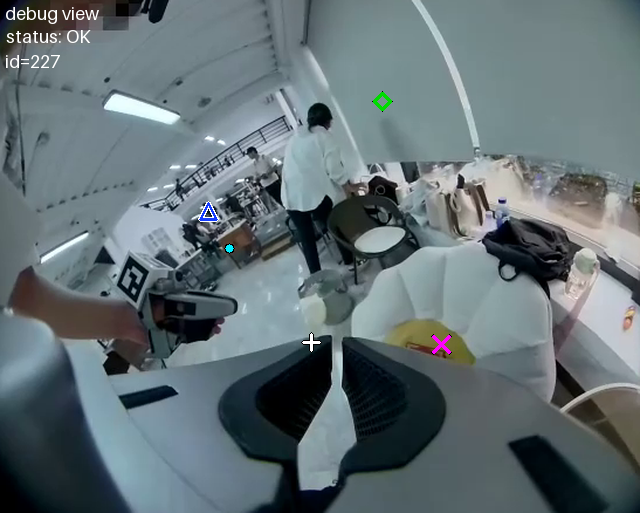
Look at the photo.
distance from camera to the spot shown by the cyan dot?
~337.5 centimetres
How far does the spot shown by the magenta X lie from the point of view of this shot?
~60.8 centimetres
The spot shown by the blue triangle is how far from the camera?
~358.3 centimetres
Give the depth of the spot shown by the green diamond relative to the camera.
~102.2 centimetres
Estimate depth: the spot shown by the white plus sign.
~10.0 centimetres
